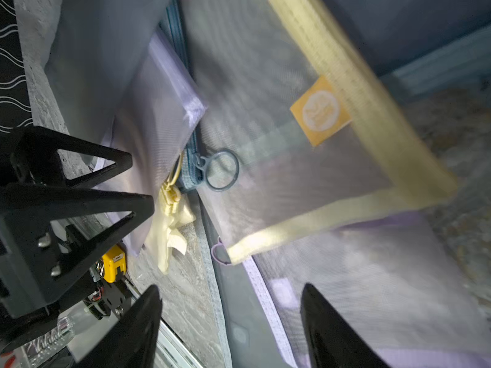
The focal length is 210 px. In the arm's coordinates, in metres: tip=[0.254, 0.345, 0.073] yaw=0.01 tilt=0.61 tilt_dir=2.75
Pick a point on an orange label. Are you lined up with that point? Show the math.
Orange label: pixel (319, 110)
Where the gripper would land if lowered straight down: (278, 244)
Offset right in the picture ≈ 0.020 m
Offset up in the picture ≈ 0.080 m
Picture right, in the arm's axes = (cos(yaw), sin(yaw)) = (cos(0.01), sin(0.01)) = (1.000, 0.010)
Picture up, in the arm's axes = (-sin(yaw), cos(yaw)) = (-0.010, 1.000)
Move = offset right × picture right + offset up × picture up = 0.020 × (1.000, 0.010) + 0.080 × (-0.010, 1.000) = (0.019, 0.080) m
New position = tip + move = (0.254, 0.345) + (0.019, 0.080) = (0.273, 0.425) m
Distance to move = √(0.019² + 0.080²) = 0.082 m
Lined up (within 0.02 m)? 0.082 ≥ 0.02, so no
